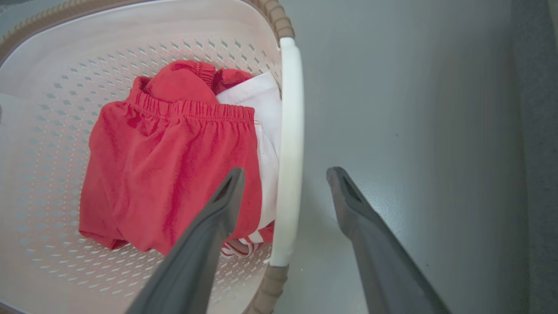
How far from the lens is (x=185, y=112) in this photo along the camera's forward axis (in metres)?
0.185

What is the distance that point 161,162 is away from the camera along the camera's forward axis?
0.601 ft

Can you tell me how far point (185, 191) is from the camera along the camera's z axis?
181mm

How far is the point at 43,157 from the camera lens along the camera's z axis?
22.1cm

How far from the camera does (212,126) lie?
0.185 metres

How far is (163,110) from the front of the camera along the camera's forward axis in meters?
0.189
